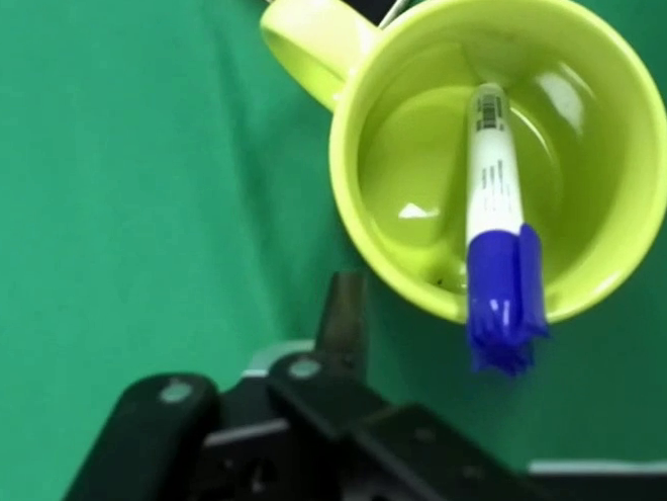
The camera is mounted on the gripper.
Is the camera more than 40 cm away from the blue marker at [494, 204]? Write 1 for yes and 0 for no. 0
How far into the scene is point [560, 266], counting from the camera in centimetres? 20.8
So how far away from us is point [336, 357] in this picture in centimetres? 12.4
which of point [424, 340] and point [251, 434] does the camera see from farther away point [424, 340]
